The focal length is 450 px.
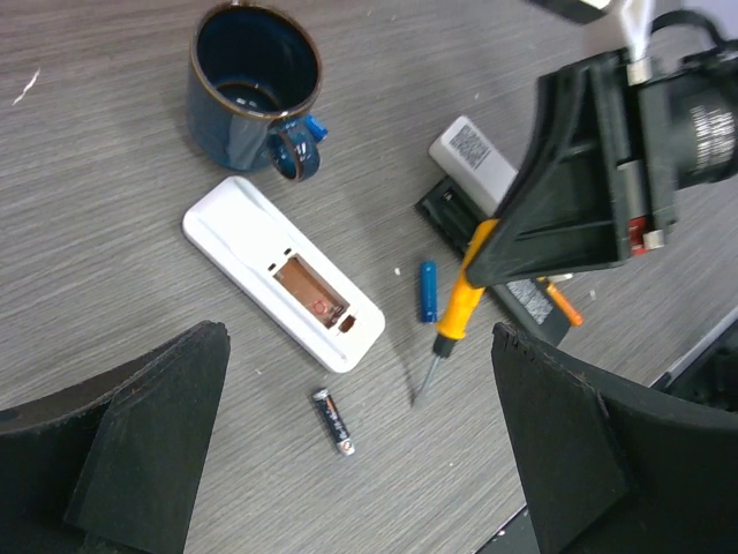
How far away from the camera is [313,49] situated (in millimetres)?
229

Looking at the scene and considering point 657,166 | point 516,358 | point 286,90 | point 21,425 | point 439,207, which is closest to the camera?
point 21,425

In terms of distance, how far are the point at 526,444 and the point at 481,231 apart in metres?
0.159

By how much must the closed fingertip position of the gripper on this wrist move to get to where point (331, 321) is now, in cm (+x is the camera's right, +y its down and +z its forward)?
(-2.0, 0.7, 12.5)

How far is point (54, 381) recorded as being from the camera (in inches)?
8.89

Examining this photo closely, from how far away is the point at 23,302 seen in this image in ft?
0.745

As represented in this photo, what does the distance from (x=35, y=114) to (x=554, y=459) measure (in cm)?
29.7

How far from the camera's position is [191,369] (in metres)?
0.118

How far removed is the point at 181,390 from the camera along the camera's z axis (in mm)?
112

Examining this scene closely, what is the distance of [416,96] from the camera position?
13.81 inches

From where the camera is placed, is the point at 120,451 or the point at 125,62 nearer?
the point at 120,451

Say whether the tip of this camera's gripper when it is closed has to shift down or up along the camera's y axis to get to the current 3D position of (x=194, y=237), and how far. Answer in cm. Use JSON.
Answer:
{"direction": "up", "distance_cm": 4.2}

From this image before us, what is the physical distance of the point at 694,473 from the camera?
0.194ft

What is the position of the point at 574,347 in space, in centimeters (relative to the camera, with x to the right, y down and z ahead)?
(16.5, 5.5, 36.4)

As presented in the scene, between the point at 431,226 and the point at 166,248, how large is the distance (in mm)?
179

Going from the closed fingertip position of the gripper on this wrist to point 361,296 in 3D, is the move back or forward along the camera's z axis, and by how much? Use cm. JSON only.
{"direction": "forward", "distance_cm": 13.2}

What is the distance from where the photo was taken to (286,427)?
0.266 meters

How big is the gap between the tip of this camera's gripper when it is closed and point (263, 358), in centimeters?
13.6

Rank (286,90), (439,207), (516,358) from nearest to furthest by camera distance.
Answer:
(516,358) < (286,90) < (439,207)

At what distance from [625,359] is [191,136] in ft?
1.242

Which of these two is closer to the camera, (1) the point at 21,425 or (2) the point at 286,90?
(1) the point at 21,425

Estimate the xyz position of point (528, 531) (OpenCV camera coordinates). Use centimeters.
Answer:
(11.1, 17.6, 31.3)

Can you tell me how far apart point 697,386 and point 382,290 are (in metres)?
0.311

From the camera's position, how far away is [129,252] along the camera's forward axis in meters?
0.251

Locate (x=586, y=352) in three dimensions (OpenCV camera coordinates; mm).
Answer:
(177, 60, 368)

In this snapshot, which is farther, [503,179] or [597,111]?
[503,179]

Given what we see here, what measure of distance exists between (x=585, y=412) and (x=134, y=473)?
0.293ft
